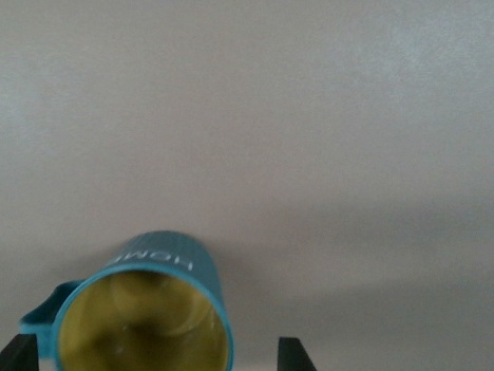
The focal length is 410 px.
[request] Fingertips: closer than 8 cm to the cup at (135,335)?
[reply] No.
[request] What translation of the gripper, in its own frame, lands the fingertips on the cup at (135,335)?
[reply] Left 2.3 cm; down 4.5 cm; forward 10.4 cm.
